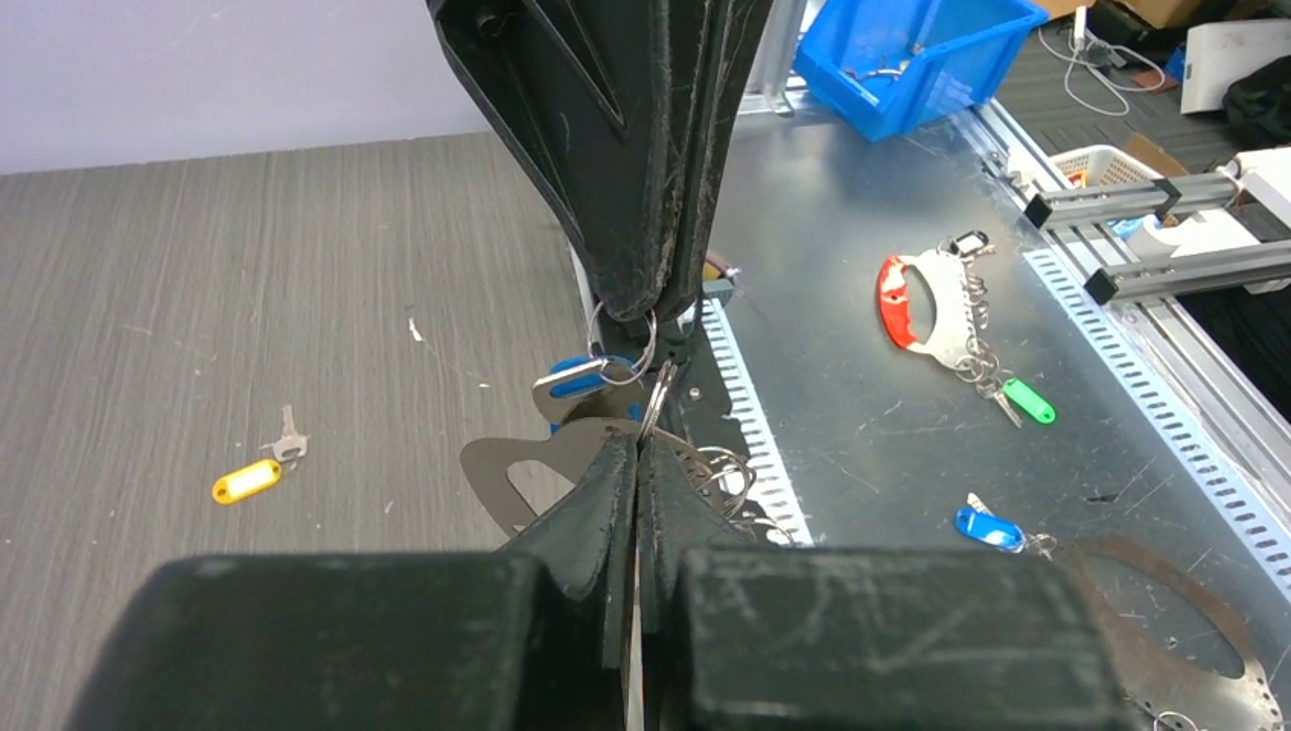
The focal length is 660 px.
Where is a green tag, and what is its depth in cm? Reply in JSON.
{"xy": [1023, 396], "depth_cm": 57.2}
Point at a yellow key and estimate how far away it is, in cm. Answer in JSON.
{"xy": [258, 475], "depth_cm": 49.4}
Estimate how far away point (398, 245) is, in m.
0.65
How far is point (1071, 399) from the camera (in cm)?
57.8
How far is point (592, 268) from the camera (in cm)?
14.2
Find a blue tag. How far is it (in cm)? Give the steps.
Pixel: (988, 529)
Edges: (955, 516), (1025, 543)
Span in the image = sqrt((1025 - 955)**2 + (543 - 516)**2) = 75 px
True span ~ 5.3 cm
Depth = focal length * true span / span in the image = 660 * 5.3 / 75 = 46.6 cm
